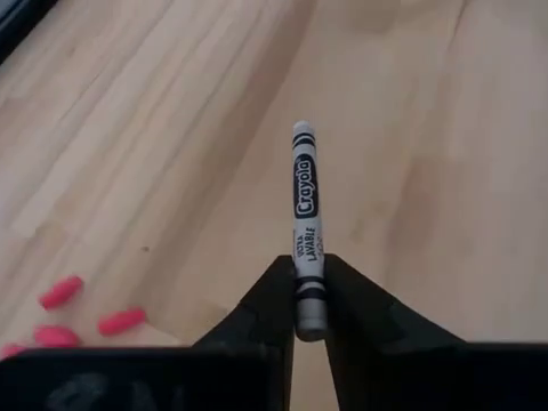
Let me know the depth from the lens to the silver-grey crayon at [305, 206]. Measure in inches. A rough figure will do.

The depth is 4 in.

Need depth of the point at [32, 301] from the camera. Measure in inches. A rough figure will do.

It's roughly 9 in from the lens.

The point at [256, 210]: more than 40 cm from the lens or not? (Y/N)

N

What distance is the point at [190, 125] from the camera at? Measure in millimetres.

286 mm from the camera.

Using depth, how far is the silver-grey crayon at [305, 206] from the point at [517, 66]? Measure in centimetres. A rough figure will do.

About 25 cm, straight-line.

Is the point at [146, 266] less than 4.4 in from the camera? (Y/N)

N

